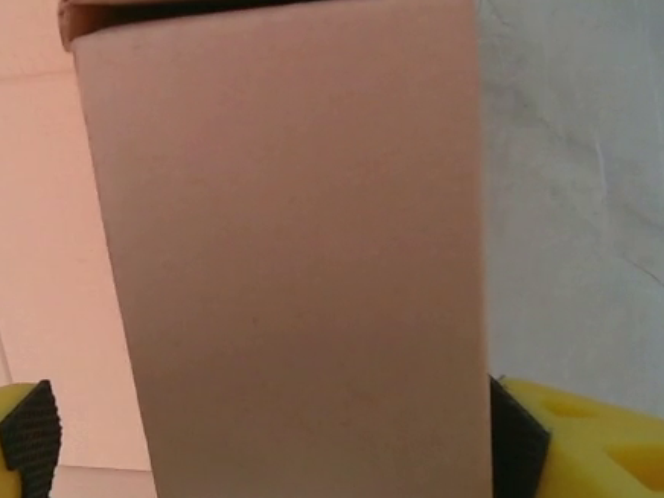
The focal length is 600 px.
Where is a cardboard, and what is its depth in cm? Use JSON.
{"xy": [284, 116], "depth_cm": 6.1}
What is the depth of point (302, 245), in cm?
6.4
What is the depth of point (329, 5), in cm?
5.9
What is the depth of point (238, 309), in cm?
6.7
